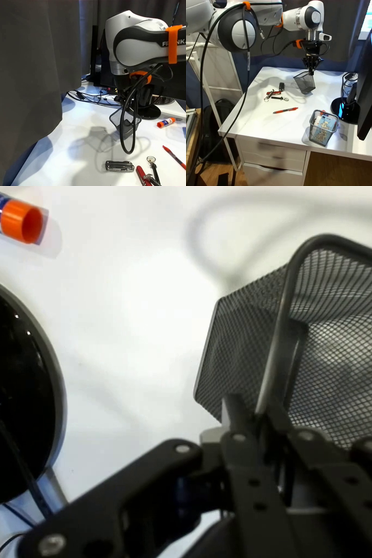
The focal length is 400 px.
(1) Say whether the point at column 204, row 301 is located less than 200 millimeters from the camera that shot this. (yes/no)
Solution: No
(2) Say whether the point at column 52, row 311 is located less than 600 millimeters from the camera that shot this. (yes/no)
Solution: Yes
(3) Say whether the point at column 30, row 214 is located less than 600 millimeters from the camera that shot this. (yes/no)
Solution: Yes
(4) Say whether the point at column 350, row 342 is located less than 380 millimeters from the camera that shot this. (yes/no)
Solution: Yes
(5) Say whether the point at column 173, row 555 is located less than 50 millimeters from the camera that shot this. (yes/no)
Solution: No
